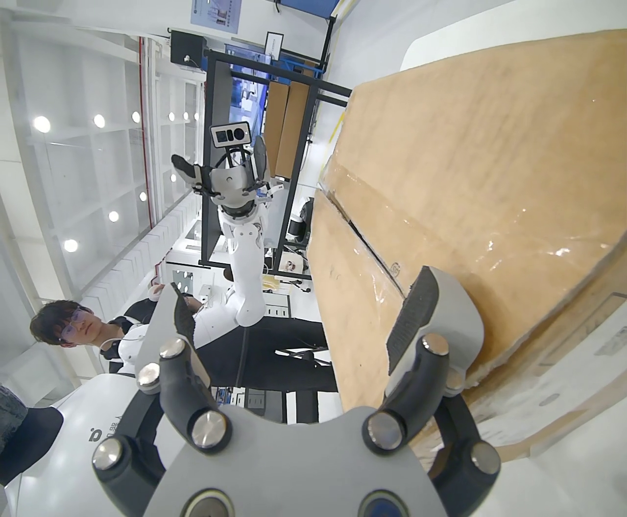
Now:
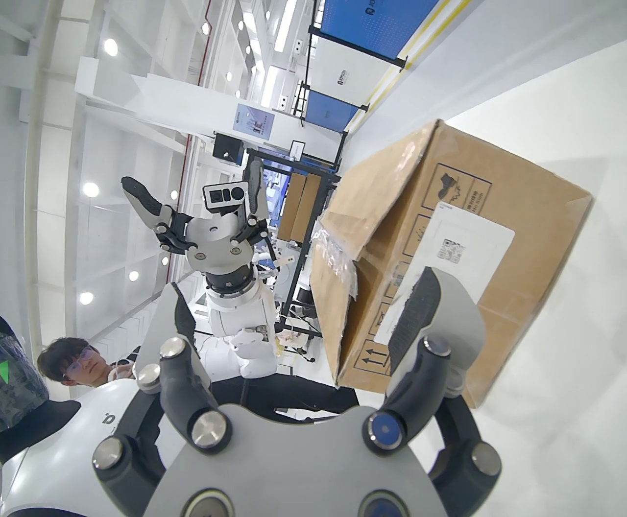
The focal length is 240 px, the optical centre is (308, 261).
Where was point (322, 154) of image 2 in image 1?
[305, 49]
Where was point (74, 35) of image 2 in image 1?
out of view
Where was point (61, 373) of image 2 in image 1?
[57, 337]
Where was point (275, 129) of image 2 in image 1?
[243, 18]
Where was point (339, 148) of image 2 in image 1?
[326, 39]
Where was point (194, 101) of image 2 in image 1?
out of view
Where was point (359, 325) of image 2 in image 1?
hidden
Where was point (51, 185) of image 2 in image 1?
out of view
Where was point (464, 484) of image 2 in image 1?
on the gripper
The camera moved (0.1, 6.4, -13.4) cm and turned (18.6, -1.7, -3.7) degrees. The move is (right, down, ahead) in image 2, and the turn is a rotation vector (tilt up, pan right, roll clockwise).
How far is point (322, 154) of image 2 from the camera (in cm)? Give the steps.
Same point in image 1: (305, 49)
Lens distortion: too large to triangulate
Depth ≈ 461.5 cm
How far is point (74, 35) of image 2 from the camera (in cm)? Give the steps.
Same point in image 1: out of view, so can't triangulate
Depth ≈ 260.3 cm
